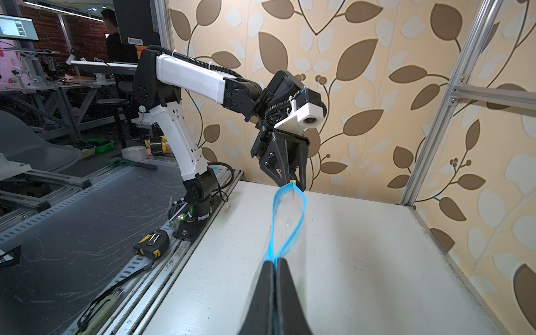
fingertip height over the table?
34.4 cm.
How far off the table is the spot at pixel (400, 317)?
0.0 cm.
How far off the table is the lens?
43.0 cm.
